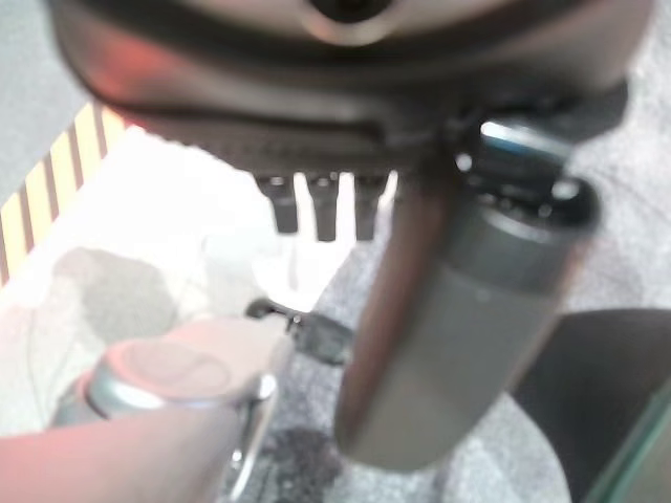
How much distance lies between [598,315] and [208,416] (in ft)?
1.109

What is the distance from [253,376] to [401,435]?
137 mm

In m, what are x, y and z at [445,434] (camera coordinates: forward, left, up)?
(0.082, -0.025, -0.044)

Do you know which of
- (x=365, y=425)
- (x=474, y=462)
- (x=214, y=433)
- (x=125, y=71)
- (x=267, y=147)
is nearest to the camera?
(x=125, y=71)

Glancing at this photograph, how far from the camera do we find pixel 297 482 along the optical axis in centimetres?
46.8

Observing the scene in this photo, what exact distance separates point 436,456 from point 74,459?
10.4cm

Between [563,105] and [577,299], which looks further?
[577,299]

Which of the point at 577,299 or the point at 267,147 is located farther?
the point at 577,299

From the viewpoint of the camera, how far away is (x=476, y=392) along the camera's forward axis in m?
0.071

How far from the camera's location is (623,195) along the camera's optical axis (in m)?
0.598

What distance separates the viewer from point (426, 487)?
0.494 metres

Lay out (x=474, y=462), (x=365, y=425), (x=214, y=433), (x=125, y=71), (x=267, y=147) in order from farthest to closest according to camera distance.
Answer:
(x=474, y=462)
(x=214, y=433)
(x=365, y=425)
(x=267, y=147)
(x=125, y=71)

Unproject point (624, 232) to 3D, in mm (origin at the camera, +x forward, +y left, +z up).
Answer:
(594, -516, 57)

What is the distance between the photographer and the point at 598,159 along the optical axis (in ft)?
1.950

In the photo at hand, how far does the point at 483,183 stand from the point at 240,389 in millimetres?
176

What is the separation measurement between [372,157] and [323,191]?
0.072 meters

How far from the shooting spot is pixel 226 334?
0.232m

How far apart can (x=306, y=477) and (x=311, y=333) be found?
0.211 m

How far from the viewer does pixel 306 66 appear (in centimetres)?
4.4

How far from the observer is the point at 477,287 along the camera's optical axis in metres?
0.055

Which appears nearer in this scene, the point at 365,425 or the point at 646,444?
the point at 365,425

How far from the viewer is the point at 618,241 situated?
59.1 centimetres

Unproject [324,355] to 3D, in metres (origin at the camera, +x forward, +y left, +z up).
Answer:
(0.485, 0.039, -0.143)
